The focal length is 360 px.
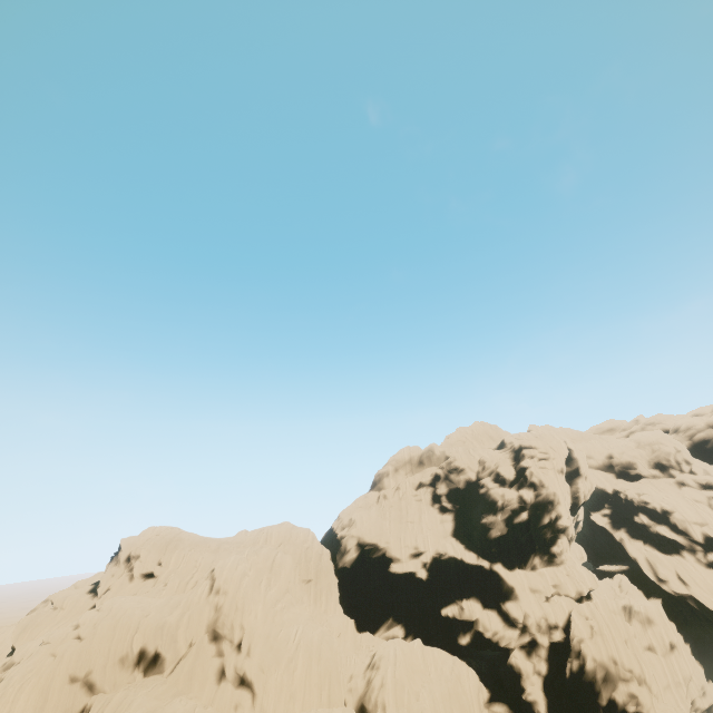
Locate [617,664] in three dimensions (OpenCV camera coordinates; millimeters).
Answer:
(27847, 32834, 38000)

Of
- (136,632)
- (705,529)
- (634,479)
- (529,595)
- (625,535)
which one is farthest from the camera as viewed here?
(634,479)

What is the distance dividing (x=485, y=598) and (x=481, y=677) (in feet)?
26.1

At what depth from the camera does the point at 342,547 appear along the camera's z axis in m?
55.0

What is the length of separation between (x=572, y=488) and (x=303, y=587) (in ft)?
138

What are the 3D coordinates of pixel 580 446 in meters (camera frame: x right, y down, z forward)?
(47.66, 19.04, 75.69)

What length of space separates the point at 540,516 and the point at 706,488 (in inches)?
1264

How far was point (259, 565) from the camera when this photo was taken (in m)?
45.6

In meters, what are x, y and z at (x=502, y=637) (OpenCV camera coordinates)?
(17.20, 33.02, 41.84)

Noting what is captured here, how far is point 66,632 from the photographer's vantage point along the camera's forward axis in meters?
33.7

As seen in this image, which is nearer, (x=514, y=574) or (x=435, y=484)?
(x=514, y=574)

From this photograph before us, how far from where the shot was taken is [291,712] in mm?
30734

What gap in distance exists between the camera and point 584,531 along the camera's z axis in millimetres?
66062

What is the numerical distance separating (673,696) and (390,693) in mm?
32600

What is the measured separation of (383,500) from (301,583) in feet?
63.1

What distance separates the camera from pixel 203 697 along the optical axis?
105 feet

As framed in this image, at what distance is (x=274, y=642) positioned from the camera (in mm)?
35312

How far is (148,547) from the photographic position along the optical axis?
47188mm

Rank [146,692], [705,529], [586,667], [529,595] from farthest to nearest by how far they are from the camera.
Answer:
[705,529]
[529,595]
[586,667]
[146,692]

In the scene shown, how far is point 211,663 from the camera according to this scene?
34.6 m

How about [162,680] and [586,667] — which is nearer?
[162,680]

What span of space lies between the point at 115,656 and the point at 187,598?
292 inches

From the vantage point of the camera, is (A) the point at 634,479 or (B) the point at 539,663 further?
(A) the point at 634,479
